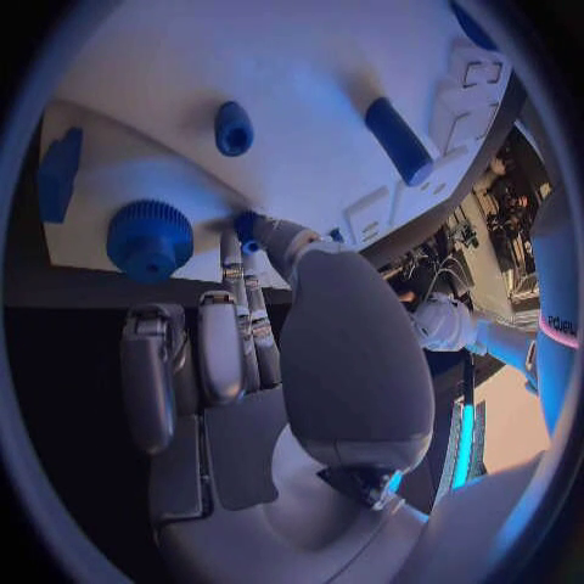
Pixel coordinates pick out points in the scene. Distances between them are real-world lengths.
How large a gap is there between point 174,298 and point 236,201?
16.7cm

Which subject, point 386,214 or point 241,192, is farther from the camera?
point 386,214

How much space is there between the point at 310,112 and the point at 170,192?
0.081 meters

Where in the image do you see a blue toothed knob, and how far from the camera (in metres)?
(149, 240), 0.078 metres

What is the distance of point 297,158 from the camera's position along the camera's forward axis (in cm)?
8.1

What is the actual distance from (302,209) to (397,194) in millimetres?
118

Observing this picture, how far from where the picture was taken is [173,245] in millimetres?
95

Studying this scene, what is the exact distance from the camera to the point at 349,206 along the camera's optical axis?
0.509 feet

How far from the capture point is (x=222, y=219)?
11.1cm

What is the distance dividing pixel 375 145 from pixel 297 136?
5.8 centimetres

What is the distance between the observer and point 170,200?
7.8 centimetres

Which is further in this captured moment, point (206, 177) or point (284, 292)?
point (284, 292)

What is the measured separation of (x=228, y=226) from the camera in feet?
0.394

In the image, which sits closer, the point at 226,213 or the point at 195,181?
the point at 195,181

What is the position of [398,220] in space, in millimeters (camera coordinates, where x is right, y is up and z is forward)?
(184, 95, 227)

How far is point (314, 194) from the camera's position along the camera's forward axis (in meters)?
0.118

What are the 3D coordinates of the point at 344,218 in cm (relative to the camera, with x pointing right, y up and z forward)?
(6.6, 6.8, 17.4)

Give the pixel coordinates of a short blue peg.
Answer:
[232, 128]

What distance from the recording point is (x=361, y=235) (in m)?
0.217
